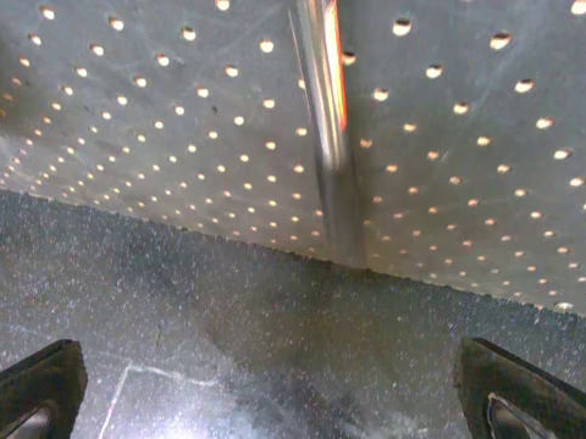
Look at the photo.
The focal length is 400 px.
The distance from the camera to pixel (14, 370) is seventy-four millimetres.
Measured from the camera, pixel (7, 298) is two hundred sixty-seven millimetres away.
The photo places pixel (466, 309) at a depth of two hundred sixty-one millimetres.
